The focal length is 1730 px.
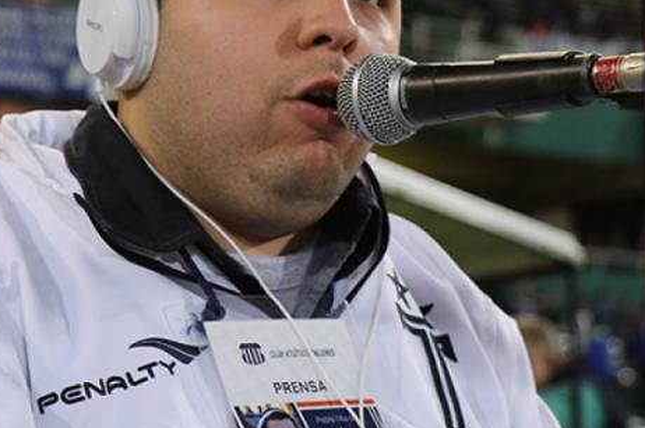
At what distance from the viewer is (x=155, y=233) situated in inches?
63.2

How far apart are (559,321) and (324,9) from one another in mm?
12319

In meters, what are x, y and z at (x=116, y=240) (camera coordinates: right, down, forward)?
(-0.19, 0.02, 1.58)

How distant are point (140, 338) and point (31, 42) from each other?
1244 centimetres

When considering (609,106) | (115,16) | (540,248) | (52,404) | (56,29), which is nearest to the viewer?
(609,106)

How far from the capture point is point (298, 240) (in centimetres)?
182

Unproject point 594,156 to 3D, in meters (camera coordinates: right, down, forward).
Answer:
(2.79, -0.60, 18.06)

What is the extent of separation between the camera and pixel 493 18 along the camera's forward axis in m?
19.2

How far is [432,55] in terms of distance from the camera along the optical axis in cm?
1659

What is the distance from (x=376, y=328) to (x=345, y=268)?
7 centimetres

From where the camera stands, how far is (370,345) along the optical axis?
1713 millimetres

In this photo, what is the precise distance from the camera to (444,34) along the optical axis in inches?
653

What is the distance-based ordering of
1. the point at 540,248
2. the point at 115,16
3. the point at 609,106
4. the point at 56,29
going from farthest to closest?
1. the point at 56,29
2. the point at 540,248
3. the point at 115,16
4. the point at 609,106

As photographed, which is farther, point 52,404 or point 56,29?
point 56,29

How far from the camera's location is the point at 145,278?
1.59m

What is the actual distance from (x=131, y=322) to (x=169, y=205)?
0.14m

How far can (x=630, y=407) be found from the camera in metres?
12.8

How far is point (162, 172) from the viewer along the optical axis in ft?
5.80

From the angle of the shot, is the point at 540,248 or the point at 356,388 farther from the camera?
the point at 540,248

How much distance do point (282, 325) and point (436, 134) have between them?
51.4 feet

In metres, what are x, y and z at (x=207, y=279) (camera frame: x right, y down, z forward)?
(-0.11, 0.06, 1.63)

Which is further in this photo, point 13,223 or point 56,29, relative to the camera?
point 56,29
